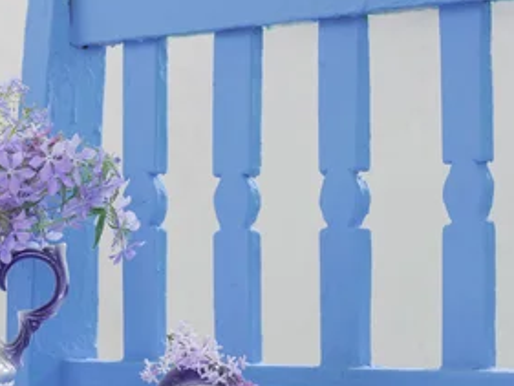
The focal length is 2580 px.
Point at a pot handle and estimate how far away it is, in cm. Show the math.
Position in the image: (41, 311)
Endpoints: (13, 364), (52, 247)
Size in the image = sqrt((52 - 13)^2 + (364 - 247)^2) = 123 px
Actual size ≈ 11.6 cm
Distance = focal length * actual size / size in the image = 2580 * 11.6 / 123 = 243.3 cm
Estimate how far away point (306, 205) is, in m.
3.128
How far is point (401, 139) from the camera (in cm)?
304.8
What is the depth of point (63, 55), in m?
2.660
